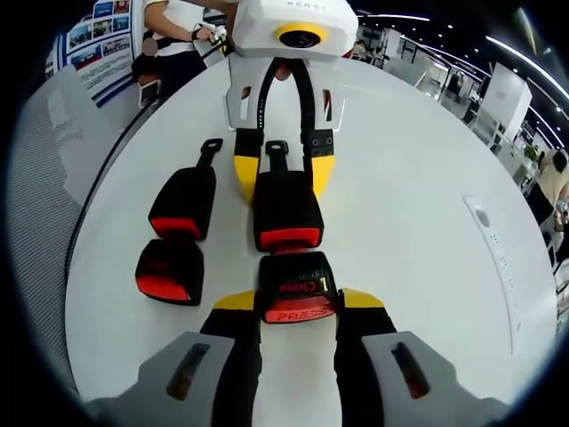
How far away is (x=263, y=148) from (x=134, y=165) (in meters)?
0.200

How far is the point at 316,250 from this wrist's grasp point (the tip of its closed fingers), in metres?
0.043

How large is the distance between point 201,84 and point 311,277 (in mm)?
603

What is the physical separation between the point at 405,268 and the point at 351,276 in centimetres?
5.7

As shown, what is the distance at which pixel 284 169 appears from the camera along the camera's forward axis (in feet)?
0.611

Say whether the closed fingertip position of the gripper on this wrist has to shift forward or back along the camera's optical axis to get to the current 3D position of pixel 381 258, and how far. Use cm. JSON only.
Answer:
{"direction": "forward", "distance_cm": 2.5}

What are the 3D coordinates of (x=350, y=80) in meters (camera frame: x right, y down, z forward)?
(0.196, -0.434, 0.487)

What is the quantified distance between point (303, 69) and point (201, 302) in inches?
7.50

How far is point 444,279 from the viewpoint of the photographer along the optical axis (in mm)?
136

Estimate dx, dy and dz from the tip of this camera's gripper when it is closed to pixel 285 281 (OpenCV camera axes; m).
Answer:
(-0.007, -0.020, -0.016)

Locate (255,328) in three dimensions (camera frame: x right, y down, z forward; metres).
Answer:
(-0.016, 0.053, 0.073)

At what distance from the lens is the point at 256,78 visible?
108 mm

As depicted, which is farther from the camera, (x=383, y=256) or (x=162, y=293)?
(x=383, y=256)

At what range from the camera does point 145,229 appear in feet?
0.482

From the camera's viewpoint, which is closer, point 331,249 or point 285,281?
point 285,281

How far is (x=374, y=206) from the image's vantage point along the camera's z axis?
0.185 meters

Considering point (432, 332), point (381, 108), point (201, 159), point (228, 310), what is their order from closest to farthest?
point (228, 310) < point (432, 332) < point (201, 159) < point (381, 108)

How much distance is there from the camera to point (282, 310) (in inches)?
3.95

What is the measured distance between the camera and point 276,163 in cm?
19.2

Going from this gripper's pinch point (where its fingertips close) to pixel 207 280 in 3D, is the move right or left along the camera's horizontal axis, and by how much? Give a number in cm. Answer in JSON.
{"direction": "left", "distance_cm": 6.8}

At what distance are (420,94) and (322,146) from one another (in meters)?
0.884

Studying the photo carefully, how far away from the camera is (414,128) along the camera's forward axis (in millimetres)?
317

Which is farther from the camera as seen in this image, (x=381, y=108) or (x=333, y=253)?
(x=381, y=108)

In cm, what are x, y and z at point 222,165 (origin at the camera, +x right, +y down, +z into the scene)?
(-7.9, -5.4, 20.5)

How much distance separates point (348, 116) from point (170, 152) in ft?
0.981

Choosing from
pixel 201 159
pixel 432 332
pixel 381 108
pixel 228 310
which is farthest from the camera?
pixel 381 108

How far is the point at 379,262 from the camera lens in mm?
148
